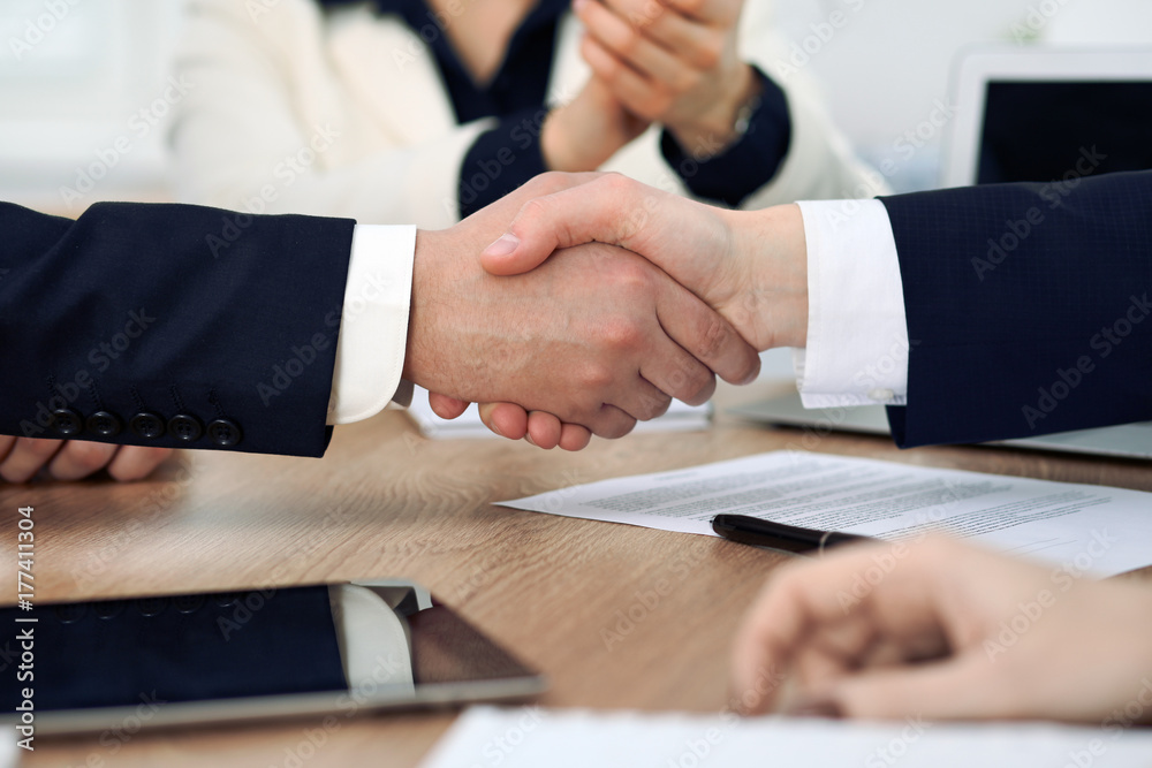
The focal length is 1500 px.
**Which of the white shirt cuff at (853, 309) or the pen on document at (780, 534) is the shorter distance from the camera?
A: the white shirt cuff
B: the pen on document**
B

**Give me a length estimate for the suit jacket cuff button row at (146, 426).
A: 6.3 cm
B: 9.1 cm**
B

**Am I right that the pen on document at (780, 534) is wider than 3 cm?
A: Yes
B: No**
B

